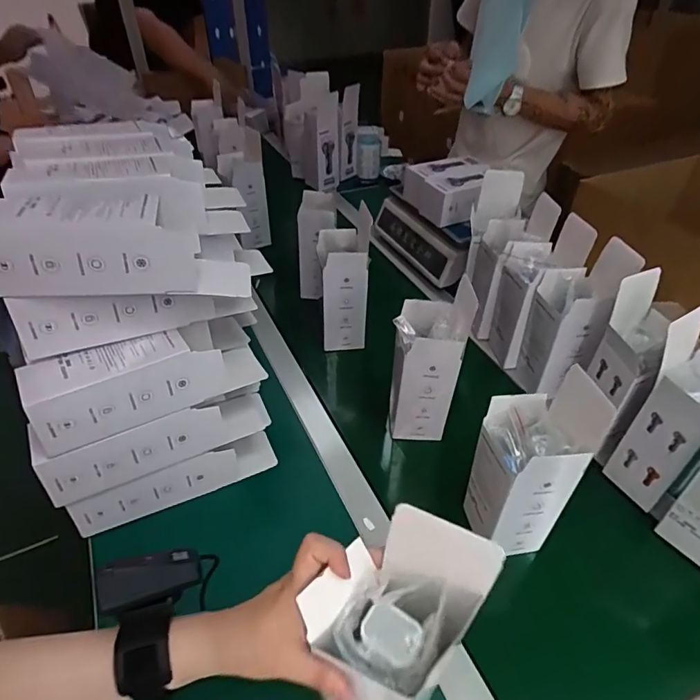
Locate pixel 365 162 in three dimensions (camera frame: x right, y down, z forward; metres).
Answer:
(0.043, -0.518, 1.325)

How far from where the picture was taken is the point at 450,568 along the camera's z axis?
30.4cm

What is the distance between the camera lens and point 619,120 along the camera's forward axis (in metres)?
1.49

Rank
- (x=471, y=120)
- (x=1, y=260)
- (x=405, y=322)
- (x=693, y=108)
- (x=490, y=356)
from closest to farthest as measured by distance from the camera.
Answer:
(x=1, y=260) < (x=405, y=322) < (x=490, y=356) < (x=471, y=120) < (x=693, y=108)

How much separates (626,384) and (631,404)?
27 mm

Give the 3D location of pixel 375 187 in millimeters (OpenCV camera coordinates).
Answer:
(71, -460, 1358)

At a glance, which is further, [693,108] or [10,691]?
[693,108]

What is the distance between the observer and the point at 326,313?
78.7cm

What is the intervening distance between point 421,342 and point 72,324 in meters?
0.38

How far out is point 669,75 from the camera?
147.7 cm

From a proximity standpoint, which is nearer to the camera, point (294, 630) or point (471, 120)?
point (294, 630)

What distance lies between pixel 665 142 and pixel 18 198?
1.84m

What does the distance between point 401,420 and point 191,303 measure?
321mm

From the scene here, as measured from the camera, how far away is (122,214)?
1.464ft

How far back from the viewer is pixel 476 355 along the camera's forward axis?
837 millimetres

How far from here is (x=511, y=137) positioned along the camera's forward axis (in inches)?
41.41

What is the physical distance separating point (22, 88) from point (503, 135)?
1522 mm

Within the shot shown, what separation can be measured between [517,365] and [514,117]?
56.8 cm

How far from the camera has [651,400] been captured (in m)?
0.55

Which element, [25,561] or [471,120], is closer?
[471,120]

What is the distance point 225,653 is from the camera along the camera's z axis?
327 millimetres

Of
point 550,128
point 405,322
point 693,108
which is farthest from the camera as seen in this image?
point 693,108

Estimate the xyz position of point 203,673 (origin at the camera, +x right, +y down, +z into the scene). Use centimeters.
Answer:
(-10.1, 22.2, 33.0)
